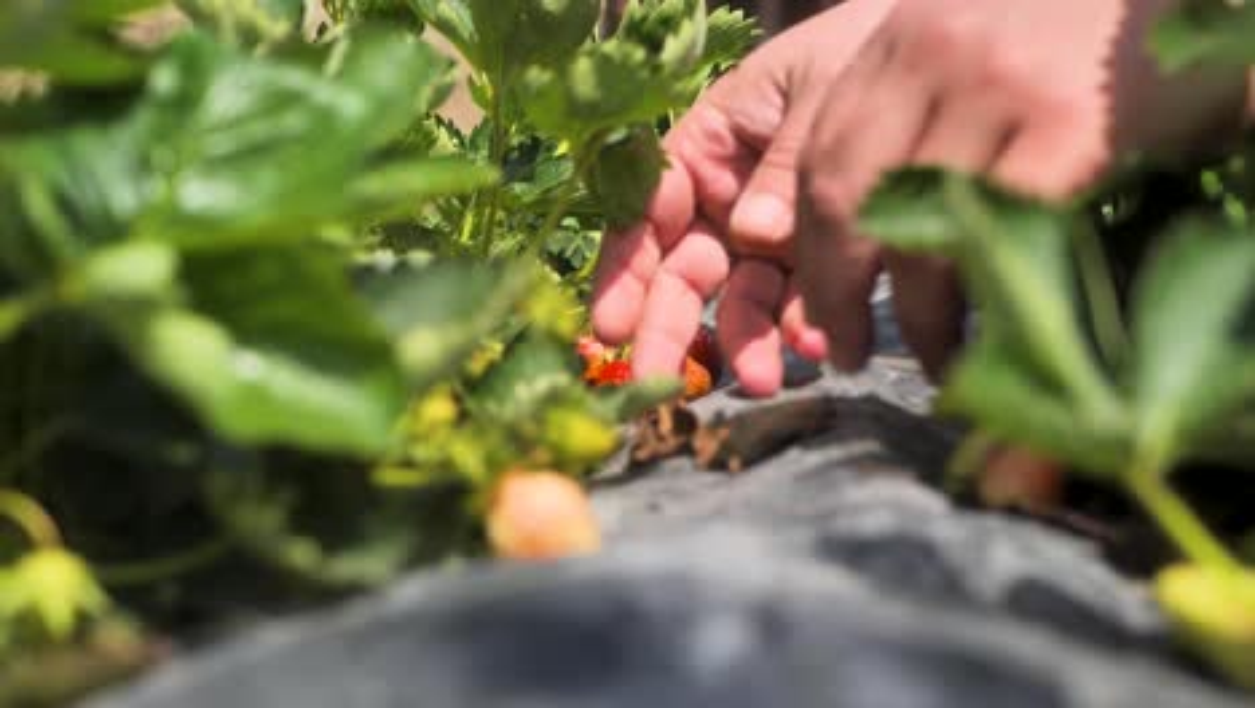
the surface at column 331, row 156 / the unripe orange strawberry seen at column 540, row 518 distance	3.6 in
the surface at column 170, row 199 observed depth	18.5 in
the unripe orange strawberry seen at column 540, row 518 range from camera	18.9 in
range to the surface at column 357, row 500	19.0 in
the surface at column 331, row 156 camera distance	18.8 in
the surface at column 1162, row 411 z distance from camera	18.0 in
